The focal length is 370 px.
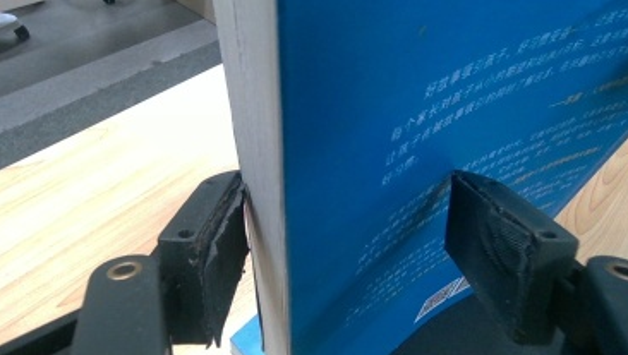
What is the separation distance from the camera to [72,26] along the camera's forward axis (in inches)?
64.62

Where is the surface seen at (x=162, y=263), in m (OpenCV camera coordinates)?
(-0.028, 0.016, 0.069)

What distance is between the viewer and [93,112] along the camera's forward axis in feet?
4.213

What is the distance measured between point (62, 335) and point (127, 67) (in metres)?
1.640

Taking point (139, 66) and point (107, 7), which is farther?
point (107, 7)

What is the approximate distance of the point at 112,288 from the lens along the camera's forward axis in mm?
60

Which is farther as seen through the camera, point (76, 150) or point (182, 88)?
point (182, 88)

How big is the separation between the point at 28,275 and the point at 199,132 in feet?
0.690

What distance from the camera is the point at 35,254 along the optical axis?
0.318 m

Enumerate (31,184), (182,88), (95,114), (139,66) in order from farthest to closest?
1. (139,66)
2. (95,114)
3. (182,88)
4. (31,184)

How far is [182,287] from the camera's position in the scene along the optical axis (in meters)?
0.070

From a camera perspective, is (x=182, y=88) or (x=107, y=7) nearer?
(x=182, y=88)

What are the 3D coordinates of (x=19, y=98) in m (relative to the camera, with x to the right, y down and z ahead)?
(-1.059, -0.284, 1.310)

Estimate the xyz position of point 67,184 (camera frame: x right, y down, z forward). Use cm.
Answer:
(-24.9, 0.7, 37.0)

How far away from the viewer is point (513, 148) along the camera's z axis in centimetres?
11.2

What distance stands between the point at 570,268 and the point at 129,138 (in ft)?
1.434

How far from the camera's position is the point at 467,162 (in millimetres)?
96

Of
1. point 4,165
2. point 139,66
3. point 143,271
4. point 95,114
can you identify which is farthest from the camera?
point 139,66

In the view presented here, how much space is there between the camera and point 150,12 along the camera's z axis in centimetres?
175.4

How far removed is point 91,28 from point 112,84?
461mm

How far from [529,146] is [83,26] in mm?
2002

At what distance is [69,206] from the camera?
1.158 feet

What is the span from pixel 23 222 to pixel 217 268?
0.364 metres
